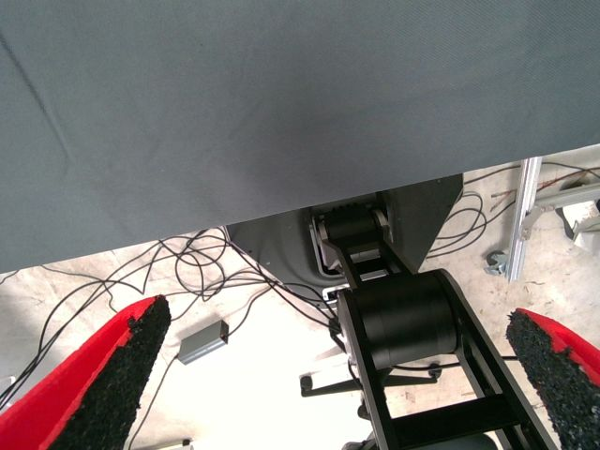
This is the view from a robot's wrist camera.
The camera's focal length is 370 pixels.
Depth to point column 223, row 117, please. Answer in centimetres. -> About 20.4 centimetres from the camera.
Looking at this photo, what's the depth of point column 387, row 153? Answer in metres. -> I'd say 0.227 metres.
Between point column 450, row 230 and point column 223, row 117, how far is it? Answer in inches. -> 48.8 inches or so.
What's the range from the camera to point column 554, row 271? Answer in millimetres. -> Roughly 1446 millimetres.
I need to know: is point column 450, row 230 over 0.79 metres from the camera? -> yes
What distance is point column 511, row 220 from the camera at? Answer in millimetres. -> 1299 millimetres.
